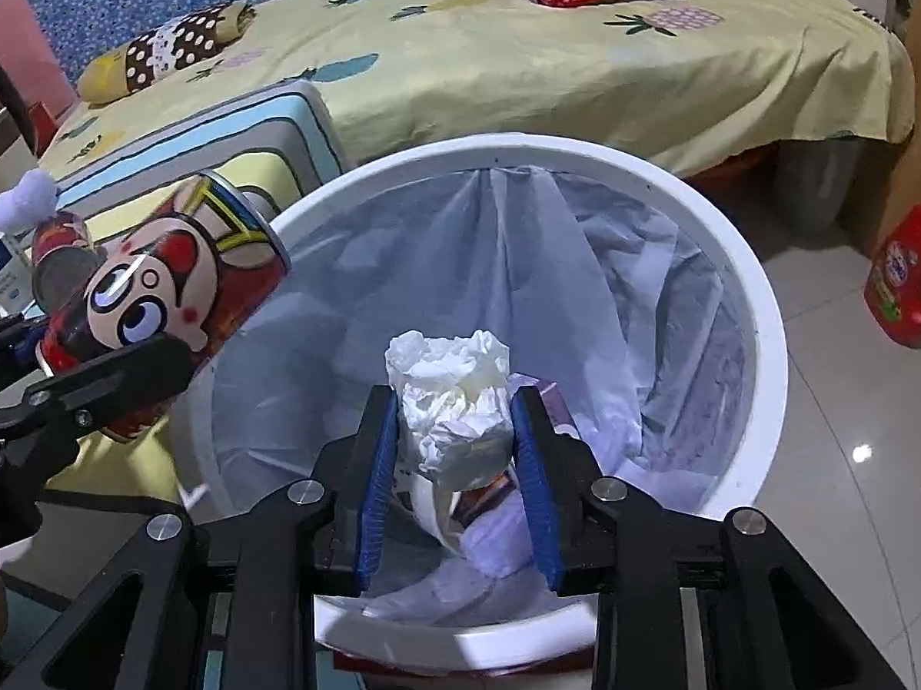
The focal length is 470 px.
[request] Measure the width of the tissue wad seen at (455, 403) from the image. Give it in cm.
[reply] Something like 2.6 cm.
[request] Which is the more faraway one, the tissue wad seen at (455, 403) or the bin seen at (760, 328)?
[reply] Looks like the bin.
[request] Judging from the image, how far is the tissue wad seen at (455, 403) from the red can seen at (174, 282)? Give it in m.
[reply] Somewhere around 0.089 m.
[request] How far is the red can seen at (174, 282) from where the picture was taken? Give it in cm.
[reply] Approximately 12.4 cm.
